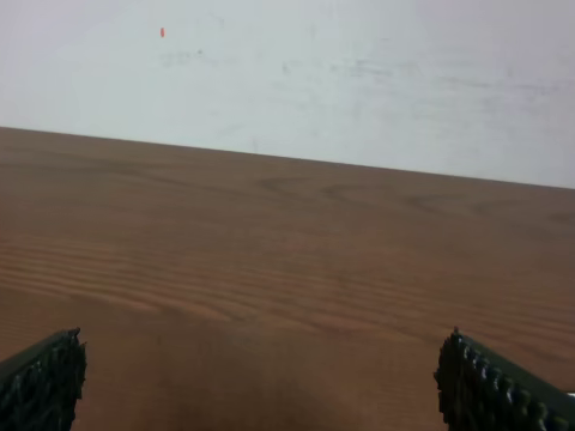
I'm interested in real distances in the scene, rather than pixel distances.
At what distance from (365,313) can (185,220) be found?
22.3cm

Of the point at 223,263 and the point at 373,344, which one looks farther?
the point at 223,263

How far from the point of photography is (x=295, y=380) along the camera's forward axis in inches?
11.01

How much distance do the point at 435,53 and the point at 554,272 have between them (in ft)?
1.020

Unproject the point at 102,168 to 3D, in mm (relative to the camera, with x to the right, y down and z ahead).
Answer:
(-259, -66, 529)

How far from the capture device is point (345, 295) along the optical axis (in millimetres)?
364

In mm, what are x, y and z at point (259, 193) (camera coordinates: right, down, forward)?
(-38, -29, 514)

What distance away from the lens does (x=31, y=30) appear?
0.532 m

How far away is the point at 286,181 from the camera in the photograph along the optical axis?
1.803ft

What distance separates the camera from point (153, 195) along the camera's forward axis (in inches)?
18.88

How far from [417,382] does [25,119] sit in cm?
66.7

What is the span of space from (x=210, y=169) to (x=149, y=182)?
0.091 m

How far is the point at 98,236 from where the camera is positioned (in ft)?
1.305

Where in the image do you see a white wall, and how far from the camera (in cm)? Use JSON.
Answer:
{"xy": [286, 72], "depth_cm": 55.3}

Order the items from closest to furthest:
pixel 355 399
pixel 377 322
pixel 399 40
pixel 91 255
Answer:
pixel 355 399 → pixel 377 322 → pixel 91 255 → pixel 399 40

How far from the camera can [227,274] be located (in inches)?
14.50

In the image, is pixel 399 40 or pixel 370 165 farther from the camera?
pixel 370 165

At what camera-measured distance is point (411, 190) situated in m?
0.567
